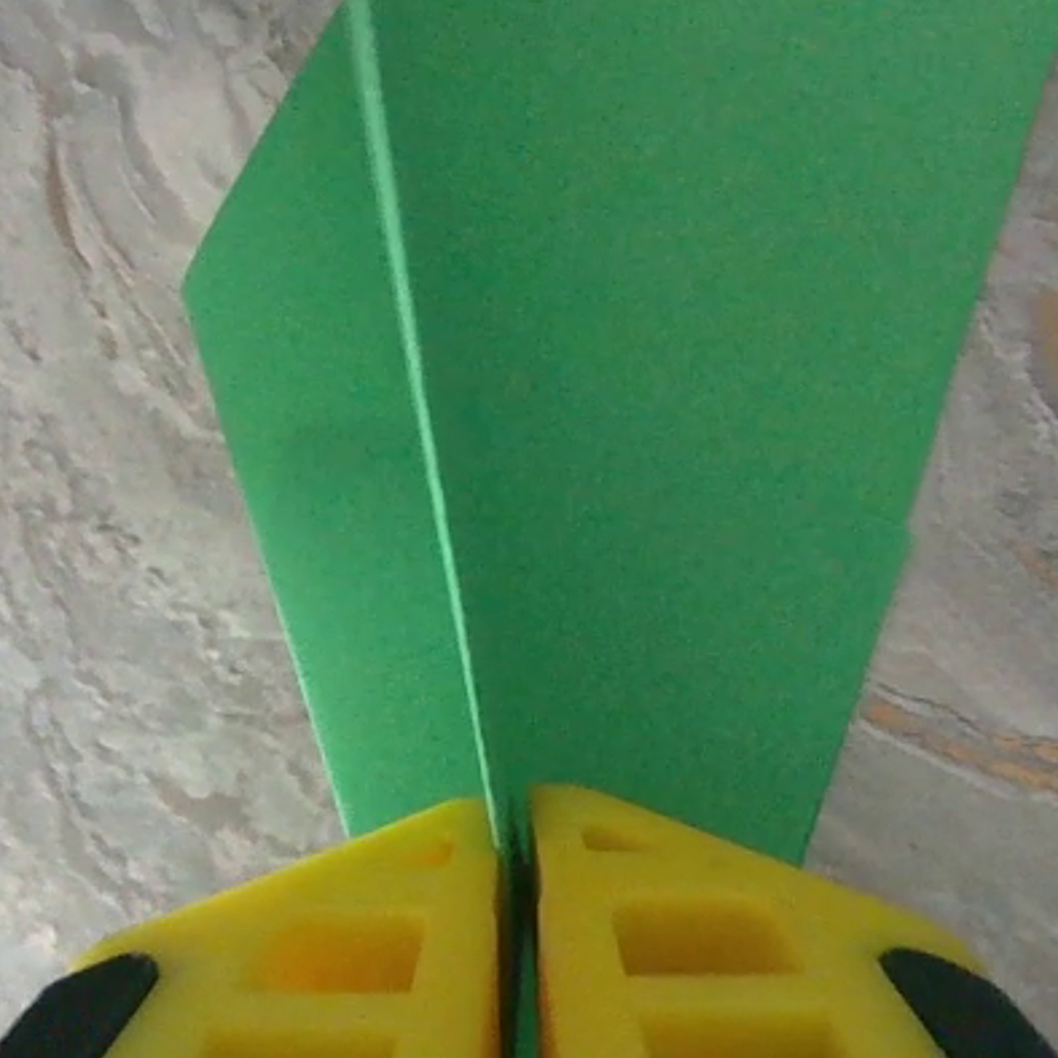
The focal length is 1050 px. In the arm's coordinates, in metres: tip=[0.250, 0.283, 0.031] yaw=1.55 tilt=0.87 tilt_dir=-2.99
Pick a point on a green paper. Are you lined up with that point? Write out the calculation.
Green paper: pixel (285, 291)
Going straight down, the gripper lands at: (548, 850)
Gap right in the image ≈ -0.030 m
Gap up in the image ≈ 0.066 m
Image right, in the arm's axes = (cos(yaw), sin(yaw)) = (cos(1.55), sin(1.55)) = (0.021, 1.000)
Image up, in the arm's axes = (-sin(yaw), cos(yaw)) = (-1.000, 0.021)
Move = gap right · image right + gap up · image up = -0.030 · (0.021, 1.000) + 0.066 · (-1.000, 0.021) = (-0.067, -0.029) m
New position = tip + move = (0.250, 0.283) + (-0.067, -0.029) = (0.183, 0.254) m
Length of the move = √((-0.067)² + (-0.029)²) = 0.073 m
Lined up (within 0.02 m)? 0.073 ≥ 0.02, so no
